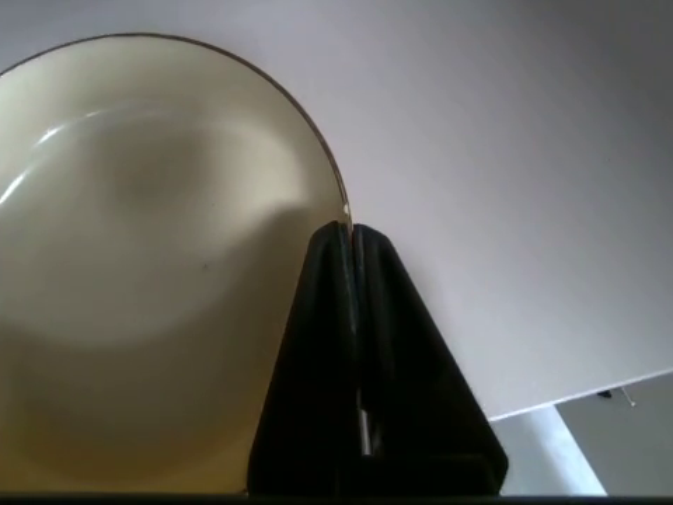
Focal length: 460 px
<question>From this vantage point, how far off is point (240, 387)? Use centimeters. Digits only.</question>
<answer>15.0</answer>
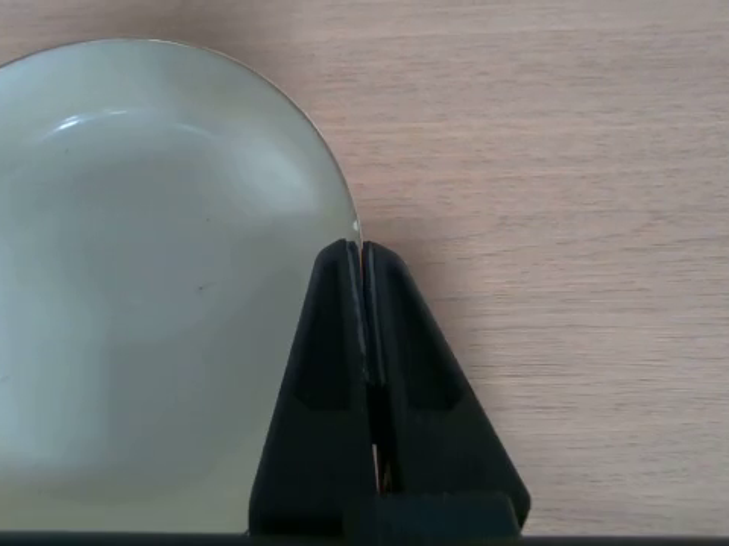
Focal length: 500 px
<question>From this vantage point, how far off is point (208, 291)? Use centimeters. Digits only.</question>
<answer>15.7</answer>
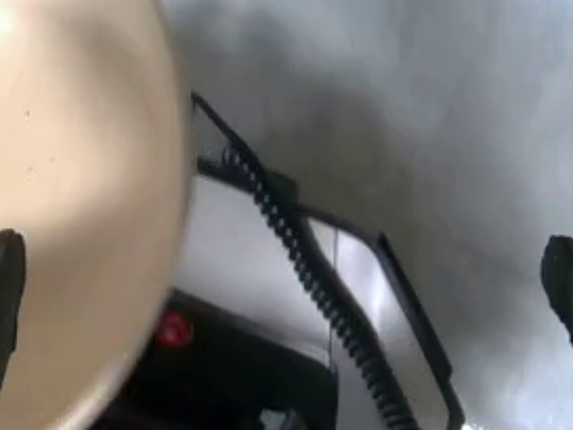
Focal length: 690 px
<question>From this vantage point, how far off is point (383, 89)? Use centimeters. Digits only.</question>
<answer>71.4</answer>
